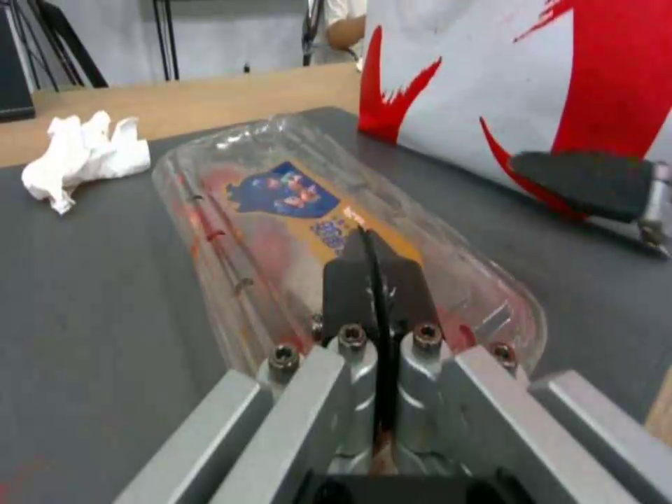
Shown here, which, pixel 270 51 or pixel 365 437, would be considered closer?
pixel 365 437

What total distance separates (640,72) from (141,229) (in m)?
0.304

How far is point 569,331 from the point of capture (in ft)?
0.558

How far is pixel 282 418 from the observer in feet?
0.231

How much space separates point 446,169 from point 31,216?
31.9cm

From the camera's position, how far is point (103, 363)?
14.3cm

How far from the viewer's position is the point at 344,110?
0.454 metres

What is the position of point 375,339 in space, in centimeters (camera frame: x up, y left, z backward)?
(-1.9, -1.2, -10.1)

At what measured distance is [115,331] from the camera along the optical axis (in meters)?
0.156

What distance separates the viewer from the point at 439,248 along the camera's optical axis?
22.2 cm

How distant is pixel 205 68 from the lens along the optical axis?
2702 mm

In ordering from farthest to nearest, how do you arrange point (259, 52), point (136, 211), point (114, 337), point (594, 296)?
point (259, 52) > point (136, 211) > point (594, 296) > point (114, 337)

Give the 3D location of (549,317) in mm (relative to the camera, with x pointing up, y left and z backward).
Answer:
(-25, -112, -177)

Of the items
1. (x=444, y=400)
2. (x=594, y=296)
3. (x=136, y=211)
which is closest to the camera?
(x=444, y=400)

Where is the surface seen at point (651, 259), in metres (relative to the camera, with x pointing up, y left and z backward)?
(-0.002, -0.206, -0.219)

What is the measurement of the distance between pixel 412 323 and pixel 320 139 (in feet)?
0.895

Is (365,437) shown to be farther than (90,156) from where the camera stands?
No

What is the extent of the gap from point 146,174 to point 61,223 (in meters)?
0.070

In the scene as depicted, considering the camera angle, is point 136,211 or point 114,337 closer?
point 114,337

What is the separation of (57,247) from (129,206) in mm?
48

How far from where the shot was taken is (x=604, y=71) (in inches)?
7.75

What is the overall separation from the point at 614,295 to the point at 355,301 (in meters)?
0.174

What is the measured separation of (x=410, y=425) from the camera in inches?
3.81
